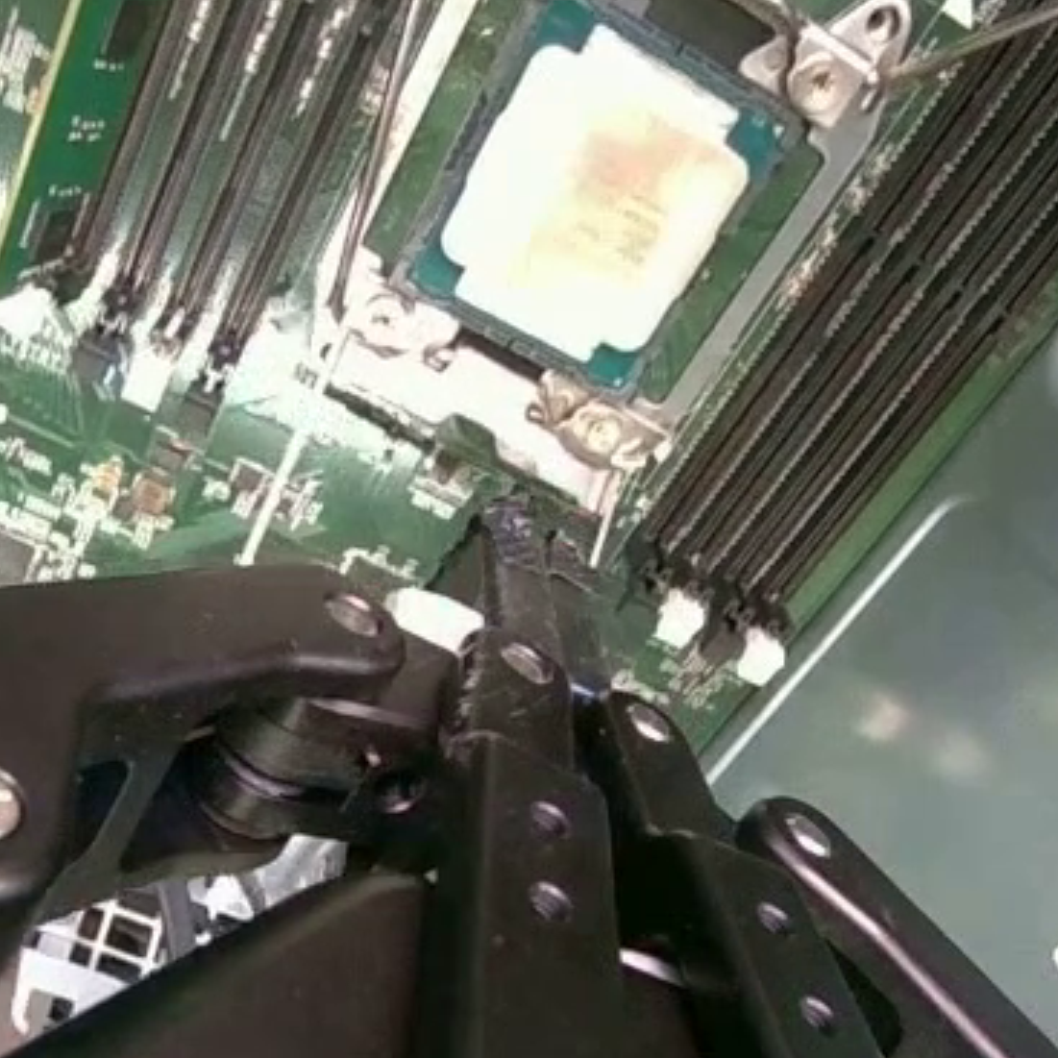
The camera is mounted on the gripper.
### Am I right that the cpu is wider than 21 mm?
Yes

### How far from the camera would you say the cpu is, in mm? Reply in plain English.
The cpu lies at roughly 194 mm from the camera.

